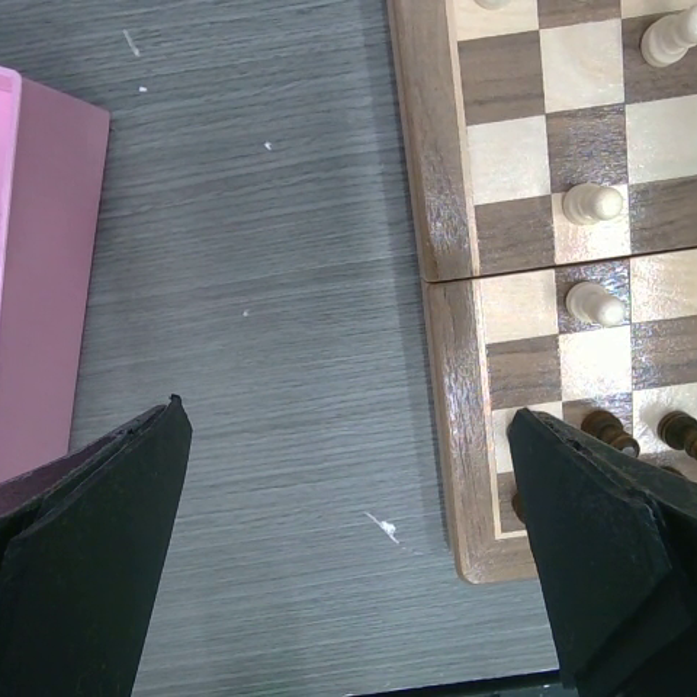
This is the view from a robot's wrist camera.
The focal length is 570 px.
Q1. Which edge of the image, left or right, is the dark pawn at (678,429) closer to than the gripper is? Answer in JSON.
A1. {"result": "right"}

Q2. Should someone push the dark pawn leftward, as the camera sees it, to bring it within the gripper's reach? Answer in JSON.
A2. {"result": "yes"}

